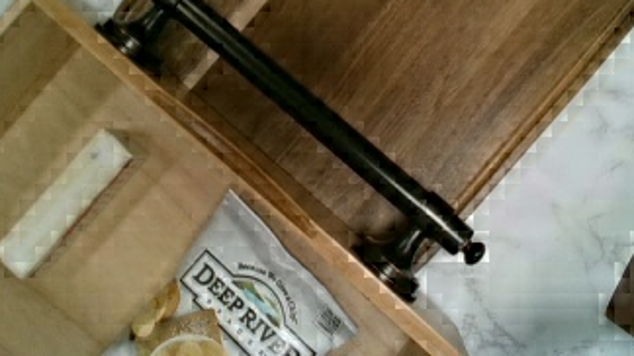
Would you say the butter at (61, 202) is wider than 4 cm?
no
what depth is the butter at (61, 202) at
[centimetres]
42.4 cm
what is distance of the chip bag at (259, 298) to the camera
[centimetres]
41.0 cm
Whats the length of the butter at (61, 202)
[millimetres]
118 mm
